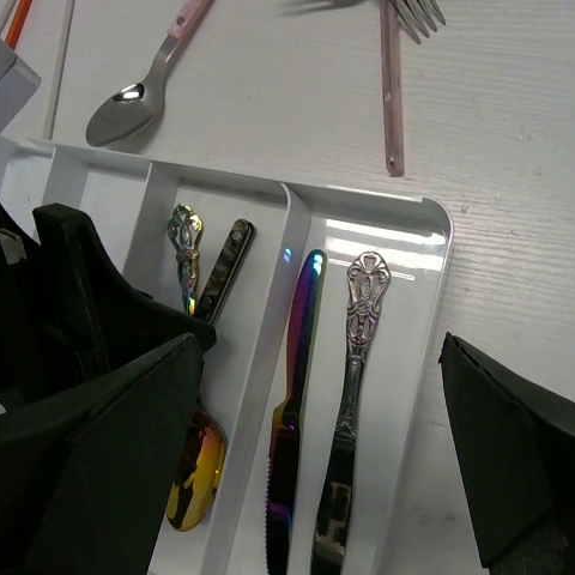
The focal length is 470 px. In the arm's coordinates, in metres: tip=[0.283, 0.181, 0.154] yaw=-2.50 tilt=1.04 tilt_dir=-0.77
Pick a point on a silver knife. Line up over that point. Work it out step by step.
Silver knife: pixel (368, 272)
Where the gripper would land: (388, 353)
Gap right in the picture ≈ -0.011 m
Gap up in the picture ≈ 0.048 m
Picture right, in the arm's axes = (cos(yaw), sin(yaw)) = (cos(-2.50), sin(-2.50)) = (-0.801, -0.598)
Picture up, in the arm's axes = (-sin(yaw), cos(yaw)) = (0.598, -0.801)
Move = gap right × picture right + gap up × picture up = -0.011 × (-0.801, -0.598) + 0.048 × (0.598, -0.801) = (0.038, -0.032) m
Target = tip + move = (0.283, 0.181) + (0.038, -0.032) = (0.321, 0.149) m
Distance to move = √(0.038² + (-0.032)²) = 0.050 m
Already lined up (within 0.02 m)? 0.050 ≥ 0.02, so no
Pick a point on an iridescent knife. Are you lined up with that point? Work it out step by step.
Iridescent knife: pixel (304, 314)
Where the gripper would land: (388, 353)
Gap right in the picture ≈ -0.051 m
Gap up in the picture ≈ 0.023 m
Picture right, in the arm's axes = (cos(yaw), sin(yaw)) = (cos(-2.50), sin(-2.50)) = (-0.801, -0.598)
Picture up, in the arm's axes = (-sin(yaw), cos(yaw)) = (0.598, -0.801)
Move = gap right × picture right + gap up × picture up = -0.051 × (-0.801, -0.598) + 0.023 × (0.598, -0.801) = (0.055, 0.012) m
Target = tip + move = (0.283, 0.181) + (0.055, 0.012) = (0.338, 0.193) m
Distance to move = √(0.055² + 0.012²) = 0.056 m
Lined up (within 0.02 m)? 0.056 ≥ 0.02, so no
